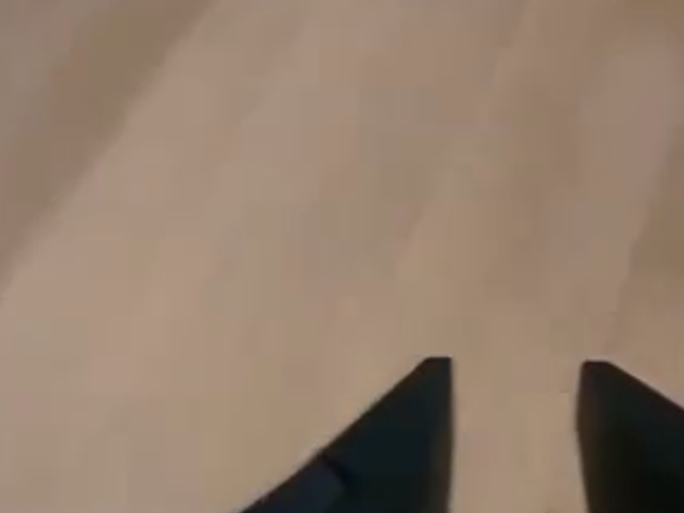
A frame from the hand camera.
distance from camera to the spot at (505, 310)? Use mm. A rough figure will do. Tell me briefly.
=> Somewhere near 328 millimeters.
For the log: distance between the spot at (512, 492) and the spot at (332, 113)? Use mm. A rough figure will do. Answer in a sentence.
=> I get 188 millimeters.
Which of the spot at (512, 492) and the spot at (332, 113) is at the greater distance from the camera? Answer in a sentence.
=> My answer is the spot at (332, 113).
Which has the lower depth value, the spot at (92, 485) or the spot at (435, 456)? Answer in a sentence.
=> The closer one is the spot at (435, 456).
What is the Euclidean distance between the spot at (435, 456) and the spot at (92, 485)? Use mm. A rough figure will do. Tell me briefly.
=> Straight line: 253 millimeters.
